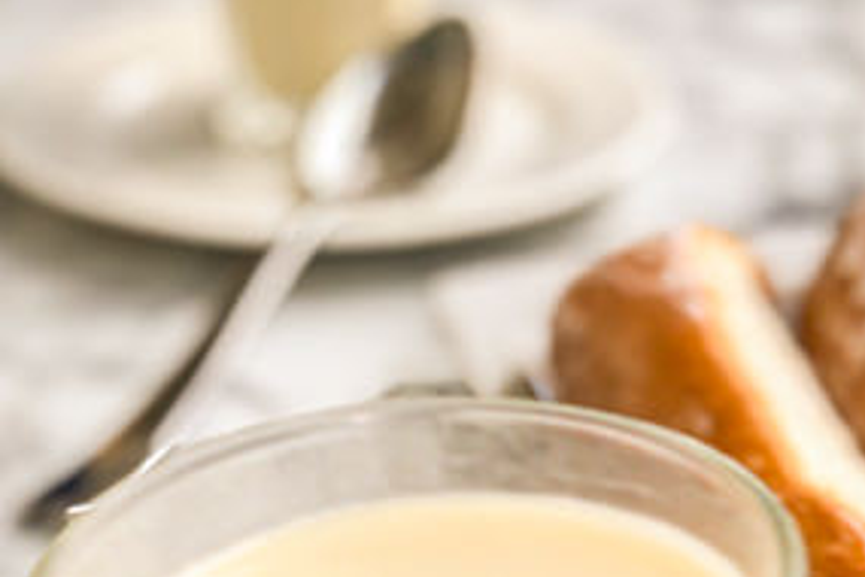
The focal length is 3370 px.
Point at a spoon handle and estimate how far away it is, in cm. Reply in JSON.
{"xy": [195, 362], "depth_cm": 67.9}
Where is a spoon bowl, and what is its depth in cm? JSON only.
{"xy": [386, 116], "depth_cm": 76.6}
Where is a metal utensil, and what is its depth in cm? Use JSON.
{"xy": [329, 174], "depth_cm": 74.8}
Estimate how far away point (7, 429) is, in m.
0.68
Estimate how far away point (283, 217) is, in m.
0.74
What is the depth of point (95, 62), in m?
0.82
